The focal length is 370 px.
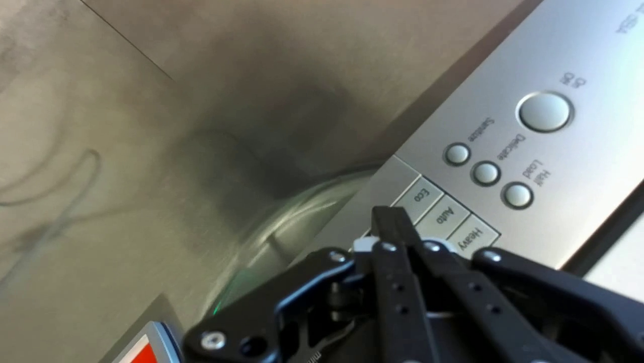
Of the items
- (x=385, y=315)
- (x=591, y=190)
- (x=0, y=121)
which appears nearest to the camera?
(x=385, y=315)

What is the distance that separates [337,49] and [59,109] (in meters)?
0.553

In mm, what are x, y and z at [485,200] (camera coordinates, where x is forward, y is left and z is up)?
(174, -76, -8)

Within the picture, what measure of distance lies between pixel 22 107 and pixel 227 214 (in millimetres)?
413

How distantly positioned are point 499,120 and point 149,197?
79.2cm

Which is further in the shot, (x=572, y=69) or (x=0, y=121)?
(x=0, y=121)

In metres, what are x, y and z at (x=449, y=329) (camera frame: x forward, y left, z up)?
(0.091, -0.031, -0.036)

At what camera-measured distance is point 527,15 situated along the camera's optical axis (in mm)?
212

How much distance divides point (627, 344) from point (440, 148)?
0.389ft

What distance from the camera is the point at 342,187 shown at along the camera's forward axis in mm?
218

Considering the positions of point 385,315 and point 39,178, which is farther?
point 39,178

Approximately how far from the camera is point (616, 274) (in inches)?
5.86

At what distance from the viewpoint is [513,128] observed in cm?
18.1

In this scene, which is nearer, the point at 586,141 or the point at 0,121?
the point at 586,141

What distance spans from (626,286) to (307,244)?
14.1 centimetres

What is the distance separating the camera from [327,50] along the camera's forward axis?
772 mm

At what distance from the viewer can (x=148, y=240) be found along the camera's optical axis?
797 millimetres

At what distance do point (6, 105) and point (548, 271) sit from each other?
859mm

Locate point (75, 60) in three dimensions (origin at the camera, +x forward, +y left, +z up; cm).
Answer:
(68.1, 45.7, 22.8)

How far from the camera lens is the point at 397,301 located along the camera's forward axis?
92 mm

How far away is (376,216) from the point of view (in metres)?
0.158

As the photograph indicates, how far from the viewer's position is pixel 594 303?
9.7 cm

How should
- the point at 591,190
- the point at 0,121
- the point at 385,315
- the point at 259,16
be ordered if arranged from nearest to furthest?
the point at 385,315 < the point at 591,190 < the point at 0,121 < the point at 259,16
